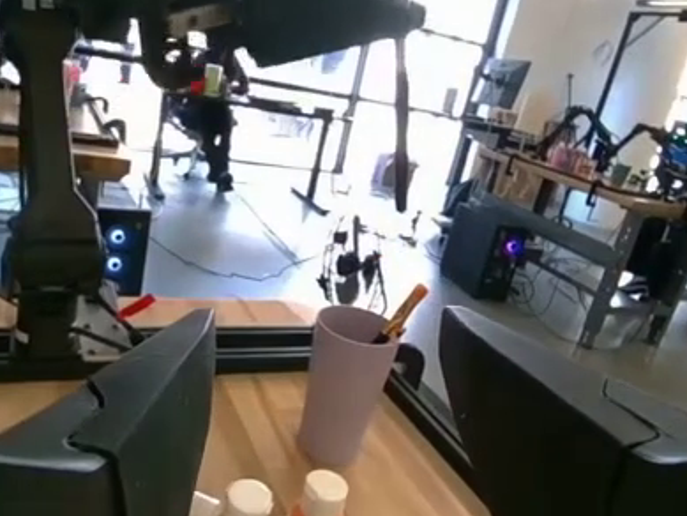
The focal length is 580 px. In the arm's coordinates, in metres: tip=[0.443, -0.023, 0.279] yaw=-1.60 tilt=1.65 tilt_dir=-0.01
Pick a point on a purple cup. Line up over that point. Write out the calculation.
Purple cup: pixel (352, 384)
Going straight down, the gripper lands: below the picture
Error right in the picture ≈ 0.074 m
Error up in the picture ≈ 0.344 m
Picture right, in the arm's axes = (cos(yaw), sin(yaw)) = (cos(-1.60), sin(-1.60)) = (-0.029, -1.000)
Picture up, in the arm's axes = (-sin(yaw), cos(yaw)) = (1.000, -0.029)
Move = error right × picture right + error up × picture up = 0.074 × (-0.029, -1.000) + 0.344 × (1.000, -0.029) = (0.342, -0.084) m
Goal = tip + move = (0.443, -0.023) + (0.342, -0.084) = (0.785, -0.107) m
Distance to move = √(0.342² + (-0.084)²) = 0.352 m
Lined up before moving (within 0.02 m)? 0.352 ≥ 0.02, so no
